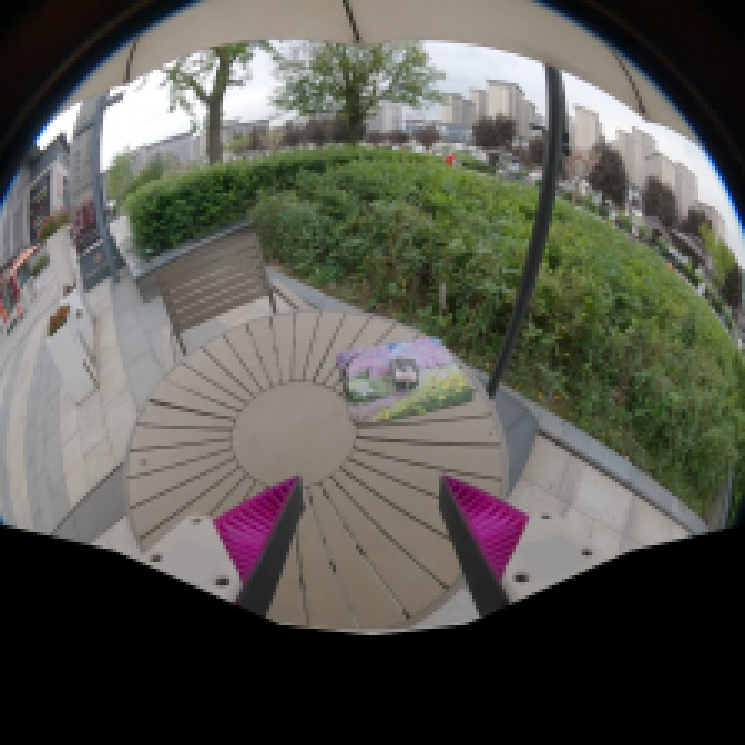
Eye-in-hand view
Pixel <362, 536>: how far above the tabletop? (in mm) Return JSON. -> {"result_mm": 0}
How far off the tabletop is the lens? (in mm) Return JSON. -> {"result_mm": 474}
